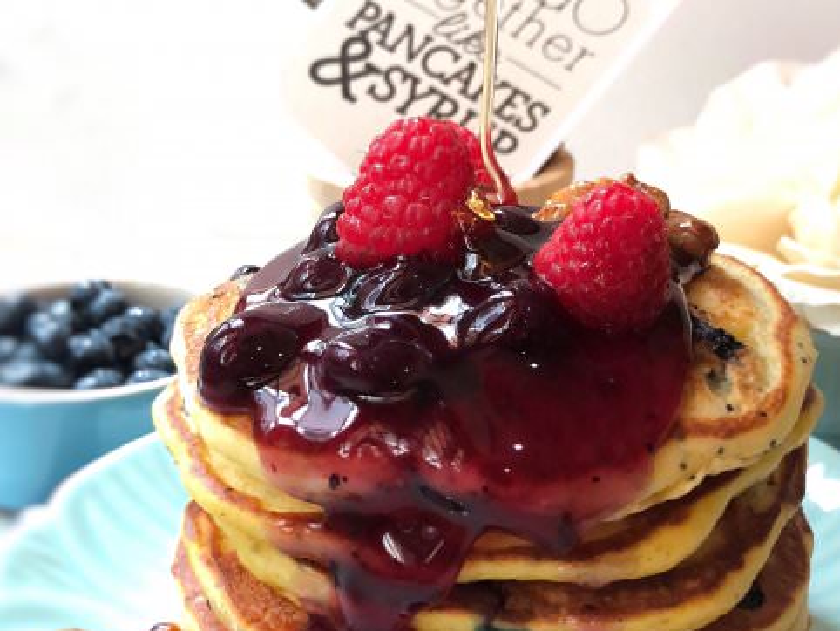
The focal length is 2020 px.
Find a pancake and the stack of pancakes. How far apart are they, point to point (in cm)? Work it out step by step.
Pancake: pixel (488, 551), depth ≈ 28.5 cm
Stack of pancakes: pixel (532, 612), depth ≈ 29.0 cm
Difference in the image plane ≈ 1.1 cm
Depth difference = 29.0 − 28.5 = 0.5 cm
Straight-line distance = √(difference in the image plane² + depth difference²) = √(1.1² + 0.5²) = 1.2 cm
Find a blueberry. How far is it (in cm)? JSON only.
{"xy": [380, 356], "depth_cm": 27.7}
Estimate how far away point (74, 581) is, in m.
0.348
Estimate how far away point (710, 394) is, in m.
0.295
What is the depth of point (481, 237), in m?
0.303
